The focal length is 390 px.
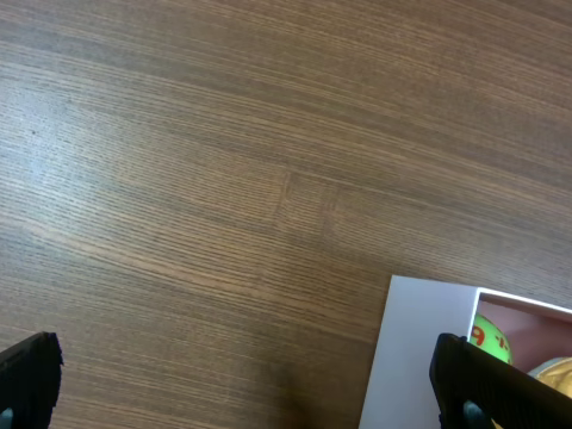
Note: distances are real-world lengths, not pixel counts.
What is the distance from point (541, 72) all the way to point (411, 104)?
0.386ft

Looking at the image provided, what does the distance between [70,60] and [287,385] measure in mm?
278

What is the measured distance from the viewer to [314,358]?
27.4 centimetres

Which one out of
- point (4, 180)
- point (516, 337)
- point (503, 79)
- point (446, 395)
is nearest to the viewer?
point (446, 395)

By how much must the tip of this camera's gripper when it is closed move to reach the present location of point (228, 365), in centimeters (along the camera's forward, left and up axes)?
(16.8, 3.0, -7.0)

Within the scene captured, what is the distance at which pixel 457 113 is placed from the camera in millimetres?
316

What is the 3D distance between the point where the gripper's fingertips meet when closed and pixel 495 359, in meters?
0.054

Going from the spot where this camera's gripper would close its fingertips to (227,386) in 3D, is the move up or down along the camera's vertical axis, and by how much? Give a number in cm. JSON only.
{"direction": "down", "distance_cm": 8.4}

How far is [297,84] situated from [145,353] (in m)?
0.222

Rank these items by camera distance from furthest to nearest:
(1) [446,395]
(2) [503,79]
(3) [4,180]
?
(2) [503,79] > (3) [4,180] > (1) [446,395]

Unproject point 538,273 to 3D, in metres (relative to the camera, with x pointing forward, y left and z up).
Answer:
(0.314, -0.192, -0.045)

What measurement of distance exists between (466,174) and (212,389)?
0.809 ft

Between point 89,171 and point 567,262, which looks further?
point 567,262

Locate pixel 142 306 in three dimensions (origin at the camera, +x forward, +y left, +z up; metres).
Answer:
(0.255, 0.098, -0.063)

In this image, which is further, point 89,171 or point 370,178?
point 370,178

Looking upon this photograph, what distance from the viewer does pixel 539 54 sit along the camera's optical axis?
335 mm

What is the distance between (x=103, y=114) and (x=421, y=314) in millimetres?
249

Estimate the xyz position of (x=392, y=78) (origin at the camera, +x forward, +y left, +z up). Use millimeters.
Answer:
(309, -82, 106)

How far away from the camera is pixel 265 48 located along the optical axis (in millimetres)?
292

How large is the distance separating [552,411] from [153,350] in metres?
0.239

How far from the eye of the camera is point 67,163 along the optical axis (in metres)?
0.256

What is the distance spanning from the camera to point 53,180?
253mm

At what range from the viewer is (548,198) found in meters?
0.322

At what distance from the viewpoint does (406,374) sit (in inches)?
9.25

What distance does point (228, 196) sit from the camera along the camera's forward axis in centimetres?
27.5

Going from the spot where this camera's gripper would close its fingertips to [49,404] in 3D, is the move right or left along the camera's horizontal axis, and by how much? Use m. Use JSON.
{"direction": "left", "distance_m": 0.045}

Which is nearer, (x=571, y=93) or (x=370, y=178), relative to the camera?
(x=370, y=178)
